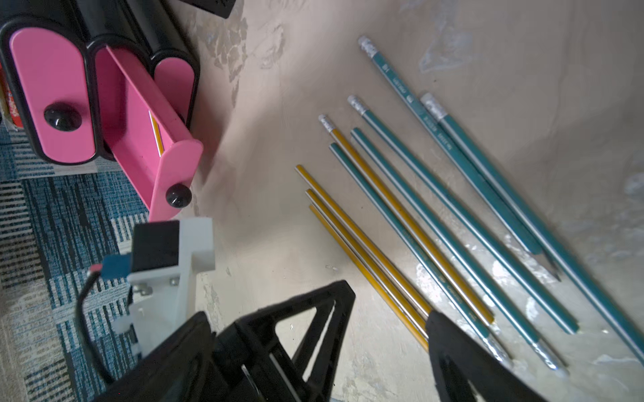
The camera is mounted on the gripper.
1. Given the wrist camera frame, should the end effector be moved up or down to point directly at the round black knob at column 63, row 118? Format: JSON
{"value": "up"}
2. how far from the yellow pencil at column 459, row 283 are the gripper tips right now
Give it in millimetres. Format: JSON
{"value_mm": 110}
3. What forward distance along the gripper's axis separates the fingertips from the round black knob at column 63, row 118, in millimetres? Format: JSON
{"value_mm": 217}
4. Please say if the round black knob at column 63, row 118 is on the left or right of the tool. Format: JSON
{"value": "left"}
